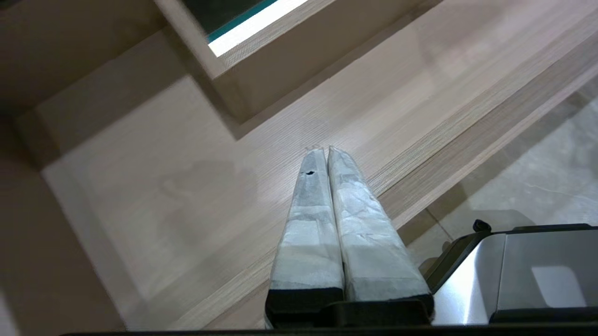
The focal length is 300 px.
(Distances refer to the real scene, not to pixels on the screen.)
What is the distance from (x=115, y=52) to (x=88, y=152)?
132 millimetres

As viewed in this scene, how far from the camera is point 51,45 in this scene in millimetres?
335

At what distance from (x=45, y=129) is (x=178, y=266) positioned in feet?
0.789

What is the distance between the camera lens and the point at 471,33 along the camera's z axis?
1.253 ft

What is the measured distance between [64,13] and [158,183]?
201mm

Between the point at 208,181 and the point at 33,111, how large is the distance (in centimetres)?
24.1

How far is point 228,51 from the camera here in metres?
0.275

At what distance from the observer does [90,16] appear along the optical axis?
33.5cm

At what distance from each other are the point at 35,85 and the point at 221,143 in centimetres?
23.2

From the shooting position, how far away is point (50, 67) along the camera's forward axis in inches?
13.94

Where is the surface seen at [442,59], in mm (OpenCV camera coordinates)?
(184, -144, 379)

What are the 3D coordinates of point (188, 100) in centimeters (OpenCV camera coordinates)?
(-13.5, -9.0, 37.4)

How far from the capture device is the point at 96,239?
1.110 ft

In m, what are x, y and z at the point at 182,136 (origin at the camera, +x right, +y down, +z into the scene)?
(-0.138, -0.044, 0.364)

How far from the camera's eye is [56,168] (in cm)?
35.6

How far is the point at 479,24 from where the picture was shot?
1.260 ft

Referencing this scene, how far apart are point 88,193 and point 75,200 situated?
0.052 ft

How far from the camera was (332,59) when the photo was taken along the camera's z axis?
0.375m
